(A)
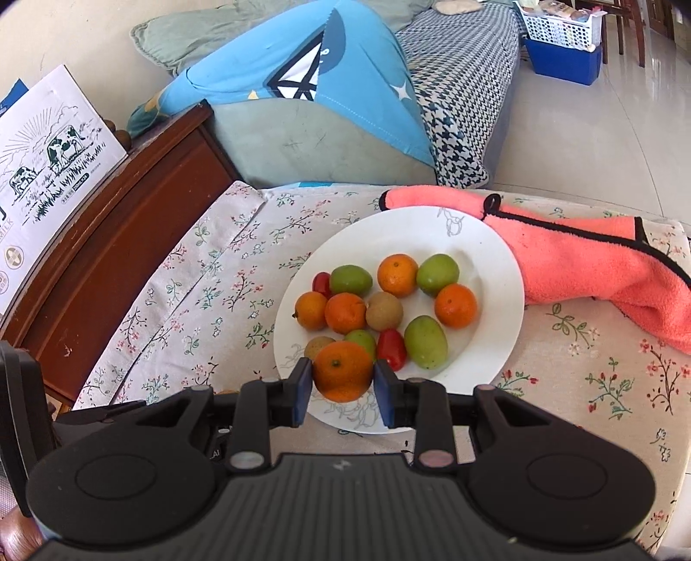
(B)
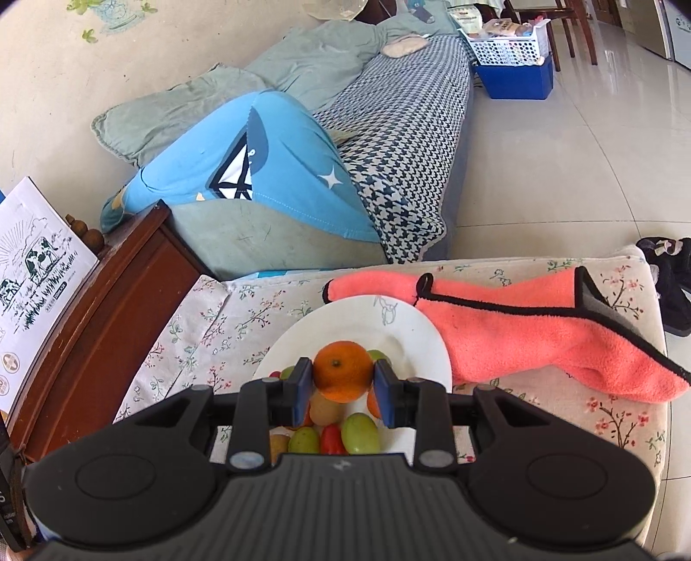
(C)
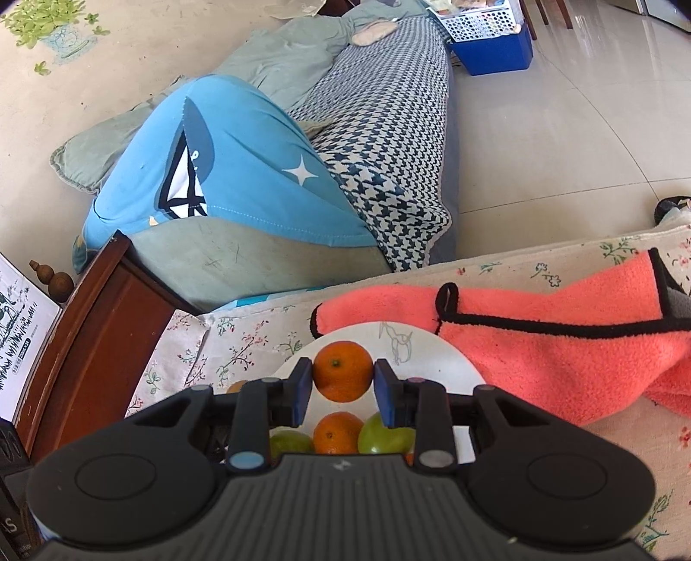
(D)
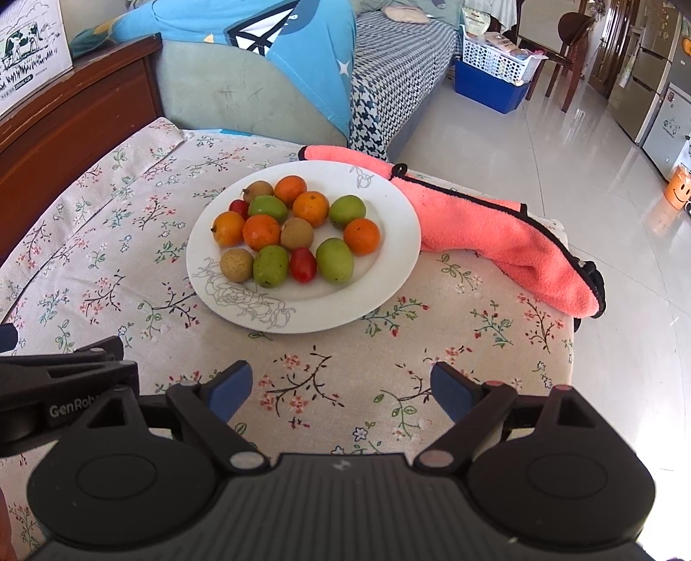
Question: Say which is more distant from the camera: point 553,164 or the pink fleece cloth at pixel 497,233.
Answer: point 553,164

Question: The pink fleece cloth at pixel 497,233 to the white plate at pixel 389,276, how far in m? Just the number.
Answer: 0.108

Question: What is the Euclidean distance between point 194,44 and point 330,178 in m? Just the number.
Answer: 0.307

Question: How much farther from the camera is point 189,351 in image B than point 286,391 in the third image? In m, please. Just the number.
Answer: 0.348

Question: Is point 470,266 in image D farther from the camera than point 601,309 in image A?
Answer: Yes.

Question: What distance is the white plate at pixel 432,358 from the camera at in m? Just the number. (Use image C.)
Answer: 0.182

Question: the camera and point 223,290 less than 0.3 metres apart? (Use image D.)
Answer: Yes.

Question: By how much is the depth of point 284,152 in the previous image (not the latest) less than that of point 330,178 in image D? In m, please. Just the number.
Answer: 0.079

